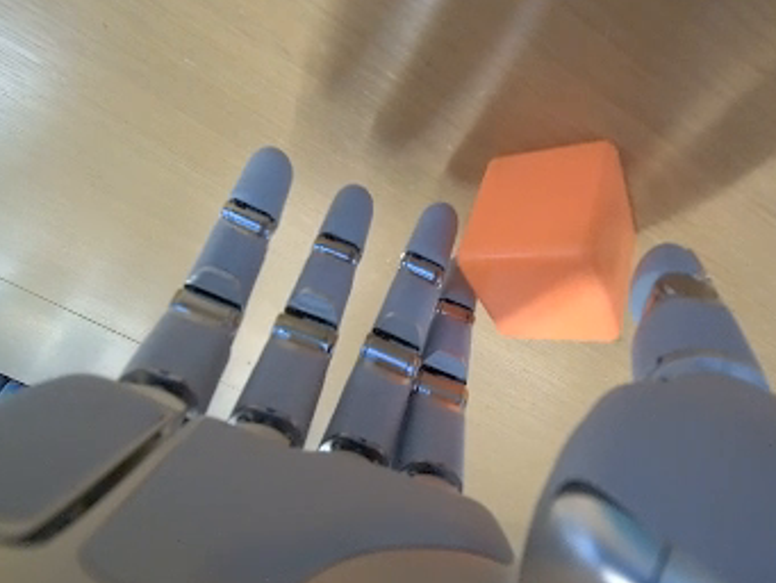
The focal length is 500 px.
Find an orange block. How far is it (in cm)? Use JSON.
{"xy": [545, 253], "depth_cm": 13.1}
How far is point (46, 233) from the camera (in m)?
0.354
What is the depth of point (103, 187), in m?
0.282
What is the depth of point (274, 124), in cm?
20.1
